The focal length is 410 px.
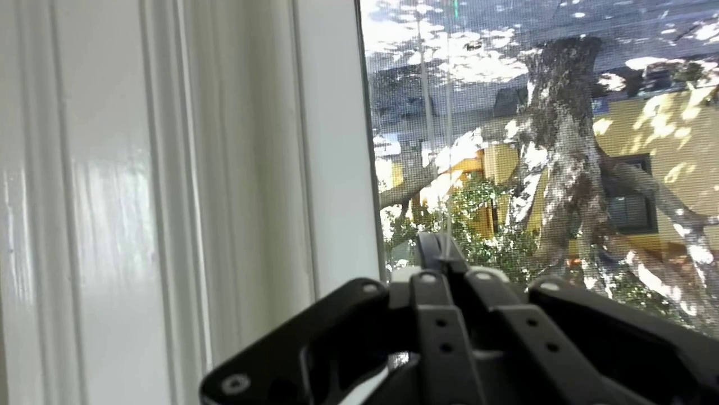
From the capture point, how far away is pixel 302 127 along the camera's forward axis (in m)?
0.22

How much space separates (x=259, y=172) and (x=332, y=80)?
0.06 meters

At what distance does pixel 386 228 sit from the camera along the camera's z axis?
22.4cm

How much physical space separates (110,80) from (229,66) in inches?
2.09

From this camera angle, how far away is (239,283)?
20.2 cm

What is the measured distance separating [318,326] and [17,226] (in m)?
0.17

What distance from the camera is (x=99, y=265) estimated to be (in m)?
0.19

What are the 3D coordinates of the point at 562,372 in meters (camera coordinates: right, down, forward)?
(0.039, 0.033, 0.080)

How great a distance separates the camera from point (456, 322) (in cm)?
9.8

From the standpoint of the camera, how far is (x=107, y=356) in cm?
18.7

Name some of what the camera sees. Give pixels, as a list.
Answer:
- cord (448, 140)

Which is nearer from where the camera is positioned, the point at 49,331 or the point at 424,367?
the point at 424,367

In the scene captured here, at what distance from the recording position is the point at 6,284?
0.19 meters

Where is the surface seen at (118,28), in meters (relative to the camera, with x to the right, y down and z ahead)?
(-0.110, -0.080, 0.187)

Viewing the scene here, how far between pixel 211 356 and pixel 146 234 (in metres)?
0.06

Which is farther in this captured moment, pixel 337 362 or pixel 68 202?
pixel 68 202

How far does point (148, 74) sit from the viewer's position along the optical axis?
0.611 ft

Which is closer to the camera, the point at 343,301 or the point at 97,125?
the point at 343,301
